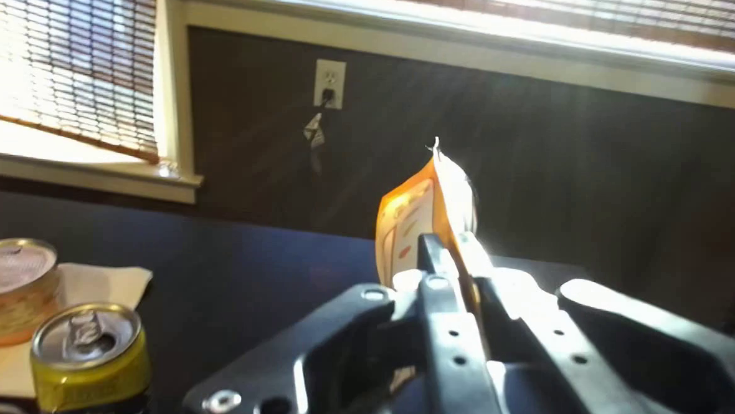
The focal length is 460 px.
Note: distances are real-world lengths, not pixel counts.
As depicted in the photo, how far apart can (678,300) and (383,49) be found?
1132mm

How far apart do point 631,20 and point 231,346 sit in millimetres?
1065

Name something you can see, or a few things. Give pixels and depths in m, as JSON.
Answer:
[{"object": "wall", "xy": [263, 107], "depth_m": 1.105}, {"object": "power outlet", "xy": [329, 83], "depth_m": 1.069}, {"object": "napkin", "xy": [104, 282], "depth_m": 0.517}, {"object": "tin", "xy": [6, 293], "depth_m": 0.397}, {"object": "yellow can", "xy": [91, 369], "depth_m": 0.255}]

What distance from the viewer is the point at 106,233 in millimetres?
616

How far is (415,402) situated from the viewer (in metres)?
0.09

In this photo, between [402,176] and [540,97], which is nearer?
[540,97]

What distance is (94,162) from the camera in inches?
44.90

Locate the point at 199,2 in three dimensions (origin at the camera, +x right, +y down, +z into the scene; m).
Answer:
(-0.363, -0.443, 0.989)

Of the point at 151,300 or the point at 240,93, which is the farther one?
the point at 240,93

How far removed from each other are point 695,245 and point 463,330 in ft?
4.78

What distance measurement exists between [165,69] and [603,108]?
1.03m

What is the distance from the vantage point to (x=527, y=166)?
3.841ft

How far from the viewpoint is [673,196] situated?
3.934ft

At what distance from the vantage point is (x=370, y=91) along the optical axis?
3.540ft

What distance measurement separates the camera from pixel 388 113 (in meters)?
1.10

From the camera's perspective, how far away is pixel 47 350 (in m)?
0.26

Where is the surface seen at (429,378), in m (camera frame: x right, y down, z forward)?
(0.011, 0.032, 0.084)

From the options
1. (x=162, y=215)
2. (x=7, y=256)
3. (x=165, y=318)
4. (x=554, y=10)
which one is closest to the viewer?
(x=7, y=256)
